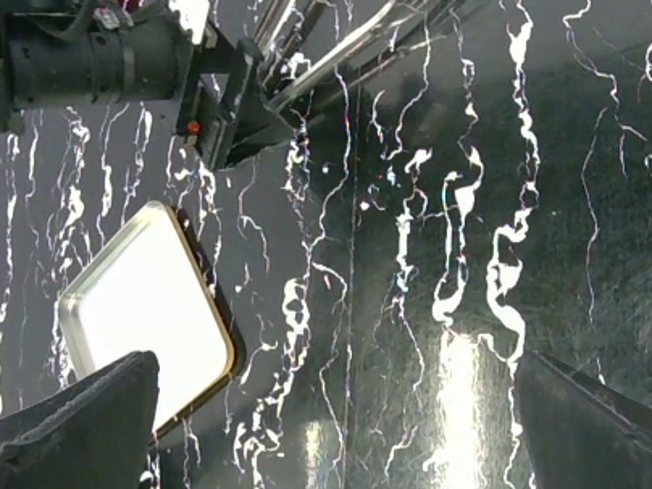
Can you tell how far the spot at pixel (426, 276) is from the camera?
a) 71.4 in
b) 17.4 in
c) 35.3 in

b

The spot at pixel (515, 484) from the spot at pixel (2, 83), distance?
a) 47.9 in
b) 27.0 in
c) 15.2 in

c

At what distance from the camera does the spot at pixel (291, 7) appear?
a) 5.9 in
b) 21.7 in
c) 11.3 in

b

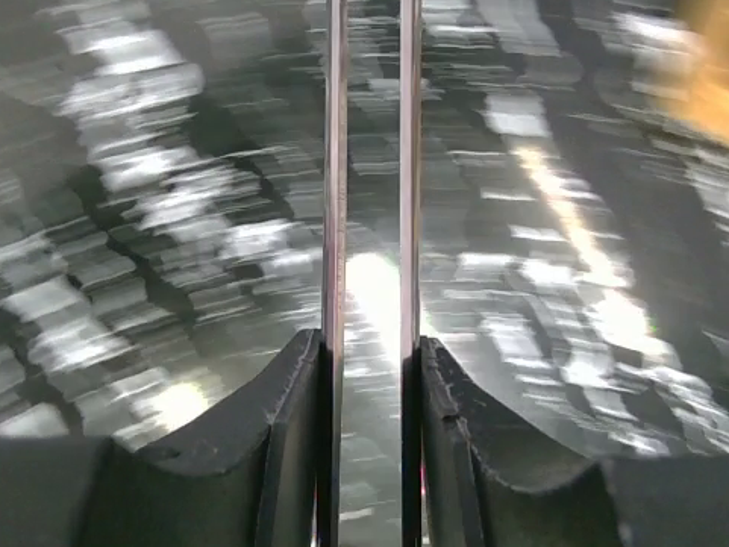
Can you tell how far the spot at pixel (244, 234) is from the camera?
a) 9.2 in
b) 15.0 in

b

The spot at pixel (658, 288) from the spot at pixel (464, 340), distance?
a) 5.9 in
b) 3.0 in
c) 1.5 in
d) 0.8 in

a

At what distance from the camera does the spot at pixel (288, 14) appear?
a) 41.4 in
b) 14.9 in
c) 24.8 in

b

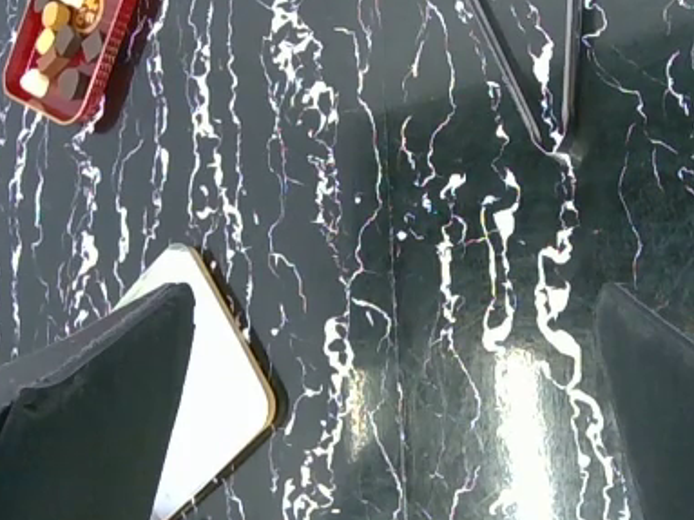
Can you tell how far the spot at pixel (493, 142) is from the camera?
a) 18.9 in
b) 10.5 in

a

The spot at pixel (343, 11) from the spot at pixel (127, 290), distance?
a) 23.4 in
b) 12.9 in

b

At what distance from the camera does the spot at pixel (564, 357) appear?
a) 17.3 in
b) 11.0 in
c) 7.0 in
d) 27.2 in

a

